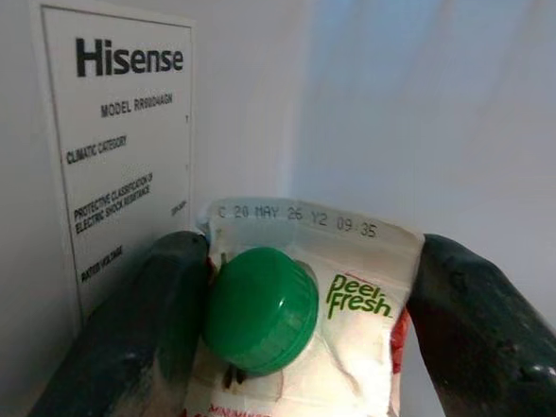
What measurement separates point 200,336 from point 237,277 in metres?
0.016

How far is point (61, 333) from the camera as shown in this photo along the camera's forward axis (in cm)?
7.9

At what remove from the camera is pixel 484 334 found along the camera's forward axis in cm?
6.4

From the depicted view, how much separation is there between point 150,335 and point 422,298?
0.057m

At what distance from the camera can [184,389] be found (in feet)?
0.258

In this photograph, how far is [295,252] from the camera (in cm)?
9.1

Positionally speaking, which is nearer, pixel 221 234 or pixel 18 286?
pixel 18 286

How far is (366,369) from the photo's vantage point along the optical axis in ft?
0.265

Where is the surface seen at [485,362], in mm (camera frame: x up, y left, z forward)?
(-26, -35, 64)

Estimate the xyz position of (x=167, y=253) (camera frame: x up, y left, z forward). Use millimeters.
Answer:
(-9, 22, 75)

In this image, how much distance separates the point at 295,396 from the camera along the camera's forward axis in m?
0.080

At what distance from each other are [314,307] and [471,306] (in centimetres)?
3.0

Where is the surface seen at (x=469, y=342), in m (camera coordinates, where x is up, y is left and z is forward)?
(-0.023, -0.033, 0.067)

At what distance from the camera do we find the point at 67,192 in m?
0.070

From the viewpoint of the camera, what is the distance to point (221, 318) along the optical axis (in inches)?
3.17

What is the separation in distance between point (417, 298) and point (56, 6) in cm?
9.0

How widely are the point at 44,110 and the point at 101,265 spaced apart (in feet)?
0.116

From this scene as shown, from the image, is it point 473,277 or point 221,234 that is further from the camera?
point 221,234

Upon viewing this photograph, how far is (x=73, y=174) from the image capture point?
2.77 inches

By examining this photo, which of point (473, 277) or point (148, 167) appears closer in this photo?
point (473, 277)

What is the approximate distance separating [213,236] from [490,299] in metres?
0.058
